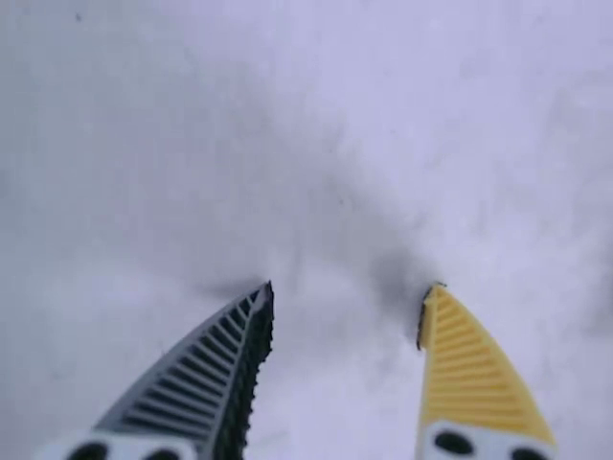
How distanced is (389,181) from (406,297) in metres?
0.035

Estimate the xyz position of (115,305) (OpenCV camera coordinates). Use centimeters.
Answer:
(-5.6, 2.1, 12.7)

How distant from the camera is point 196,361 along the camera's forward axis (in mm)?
94

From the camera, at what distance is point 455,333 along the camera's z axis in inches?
4.14

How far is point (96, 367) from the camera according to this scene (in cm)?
13.7

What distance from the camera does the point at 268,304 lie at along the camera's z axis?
0.121 m

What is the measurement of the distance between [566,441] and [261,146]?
0.137 m

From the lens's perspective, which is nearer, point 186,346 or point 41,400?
point 186,346

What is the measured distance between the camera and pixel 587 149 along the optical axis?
0.115 meters

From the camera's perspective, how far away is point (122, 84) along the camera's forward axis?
109 millimetres

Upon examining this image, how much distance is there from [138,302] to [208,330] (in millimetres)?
34

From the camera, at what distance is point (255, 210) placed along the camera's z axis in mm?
118

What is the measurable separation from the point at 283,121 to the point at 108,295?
0.071 m

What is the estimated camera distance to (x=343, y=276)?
0.408 ft

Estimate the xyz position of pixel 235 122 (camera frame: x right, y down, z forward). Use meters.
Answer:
(-0.019, -0.028, 0.112)

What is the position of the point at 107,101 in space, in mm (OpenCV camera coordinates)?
(-51, -33, 110)

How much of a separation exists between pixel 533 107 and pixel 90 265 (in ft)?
0.417

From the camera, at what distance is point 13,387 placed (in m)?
0.137
